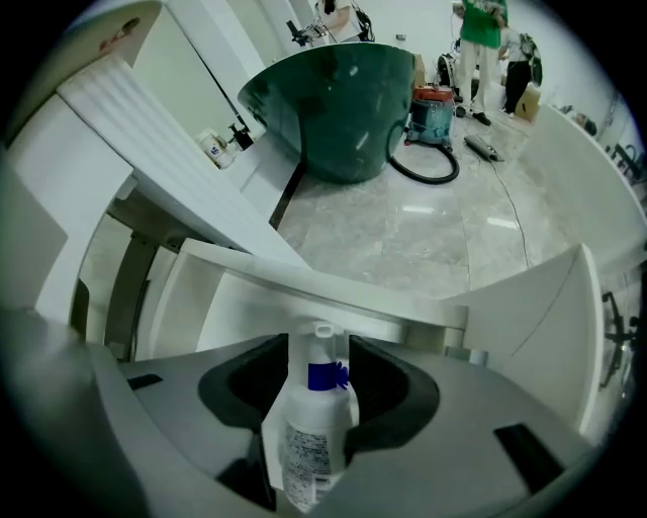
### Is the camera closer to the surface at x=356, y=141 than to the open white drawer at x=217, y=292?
No.

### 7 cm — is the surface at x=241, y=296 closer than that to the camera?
No.

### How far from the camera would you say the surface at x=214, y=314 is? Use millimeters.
I'd say 149 mm.

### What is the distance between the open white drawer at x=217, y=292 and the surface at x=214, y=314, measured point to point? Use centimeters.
2.5 cm

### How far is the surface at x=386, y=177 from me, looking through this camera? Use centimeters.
79.2 cm, roughly.

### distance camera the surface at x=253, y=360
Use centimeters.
The depth is 6.3 cm.

